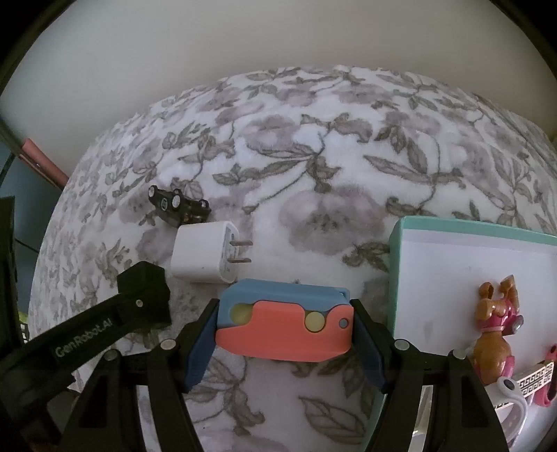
> Find which of the spot at <194, 281> and the spot at <389, 321> lies farther from the camera.
The spot at <194, 281>.
> i need the depth for the spot at <358, 283>
0.131 m.
> Camera-to-spot at <422, 186> range?
0.140 m.
> What's the distance from my viewpoint to the spot at <186, 358>?
0.067 m.
> what is distance of the spot at <444, 337> to the camera
0.100 m.
> Is the spot at <299, 91> out past 0.1 m from the camera? Write 1 for yes and 0 for no.
1
